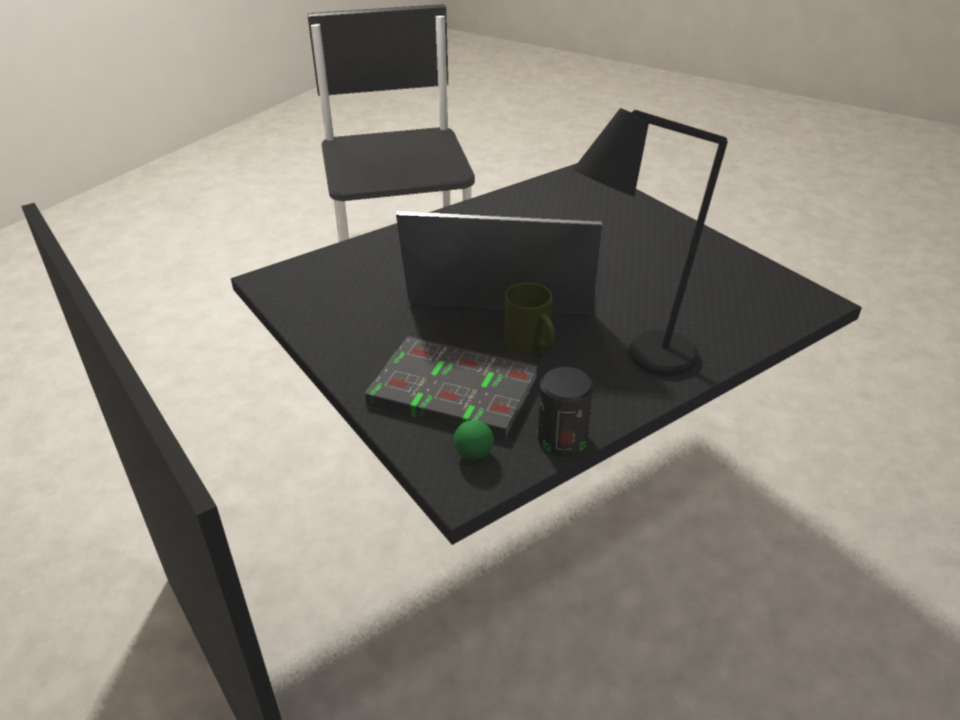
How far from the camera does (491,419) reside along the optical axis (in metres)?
1.204

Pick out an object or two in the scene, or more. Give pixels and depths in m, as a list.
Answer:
- laptop (498, 259): 1.369 m
- book (453, 385): 1.266 m

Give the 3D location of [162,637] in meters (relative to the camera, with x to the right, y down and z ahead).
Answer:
(-0.680, 0.594, 1.754)

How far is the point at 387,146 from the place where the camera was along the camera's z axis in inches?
103.61

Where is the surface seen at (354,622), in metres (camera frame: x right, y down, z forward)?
(-0.273, 0.570, 1.780)

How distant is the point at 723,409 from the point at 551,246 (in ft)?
3.879

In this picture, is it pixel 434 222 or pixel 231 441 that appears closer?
pixel 434 222

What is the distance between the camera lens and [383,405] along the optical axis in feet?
4.114

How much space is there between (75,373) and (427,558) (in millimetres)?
1295

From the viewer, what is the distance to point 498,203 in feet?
5.853

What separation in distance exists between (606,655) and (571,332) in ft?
2.424

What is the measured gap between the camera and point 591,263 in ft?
4.438

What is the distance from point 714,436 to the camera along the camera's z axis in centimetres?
223.0

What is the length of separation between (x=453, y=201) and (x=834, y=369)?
5.251ft

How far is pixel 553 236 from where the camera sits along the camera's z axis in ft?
4.317

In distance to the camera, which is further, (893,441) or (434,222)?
(893,441)

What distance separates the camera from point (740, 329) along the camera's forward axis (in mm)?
1413

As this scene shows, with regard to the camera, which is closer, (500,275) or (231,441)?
(500,275)
